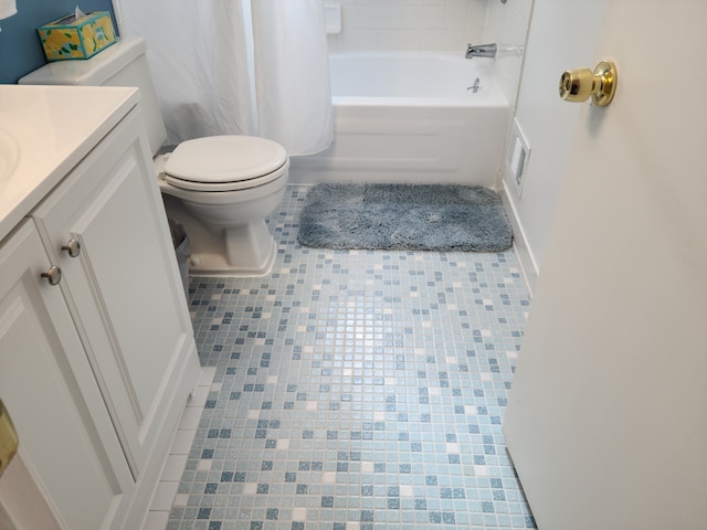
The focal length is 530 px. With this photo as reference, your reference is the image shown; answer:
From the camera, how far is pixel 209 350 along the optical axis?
67.6 inches

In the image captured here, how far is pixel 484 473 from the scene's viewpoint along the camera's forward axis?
1357mm

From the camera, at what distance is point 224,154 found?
1.84m

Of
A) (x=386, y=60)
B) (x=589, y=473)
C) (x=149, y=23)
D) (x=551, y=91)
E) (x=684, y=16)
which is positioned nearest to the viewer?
(x=684, y=16)

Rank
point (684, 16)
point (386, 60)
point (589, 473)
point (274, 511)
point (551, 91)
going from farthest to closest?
point (386, 60)
point (551, 91)
point (274, 511)
point (589, 473)
point (684, 16)

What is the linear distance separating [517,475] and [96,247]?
3.67 feet

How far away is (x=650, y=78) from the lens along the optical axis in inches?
27.6

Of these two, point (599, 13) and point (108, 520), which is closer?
point (108, 520)

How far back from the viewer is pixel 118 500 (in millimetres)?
1066

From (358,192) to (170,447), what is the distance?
1466 millimetres

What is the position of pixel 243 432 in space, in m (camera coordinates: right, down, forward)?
(-0.30, 0.46, 1.47)

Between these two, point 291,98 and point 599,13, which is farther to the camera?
point 291,98

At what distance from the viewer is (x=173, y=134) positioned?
2377 millimetres

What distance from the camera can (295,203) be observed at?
8.09 ft

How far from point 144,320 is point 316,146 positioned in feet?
4.66

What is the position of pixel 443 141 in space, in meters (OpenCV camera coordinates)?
(0.42, -0.57, 2.44)

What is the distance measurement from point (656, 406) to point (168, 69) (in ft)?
7.14

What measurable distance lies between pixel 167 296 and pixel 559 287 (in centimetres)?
90

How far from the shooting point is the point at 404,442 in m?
1.44

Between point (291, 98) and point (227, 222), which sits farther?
point (291, 98)

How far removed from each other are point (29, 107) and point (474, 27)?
95.3 inches

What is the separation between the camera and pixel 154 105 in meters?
1.83

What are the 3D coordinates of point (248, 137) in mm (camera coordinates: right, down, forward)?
(-389, -470, 1950)
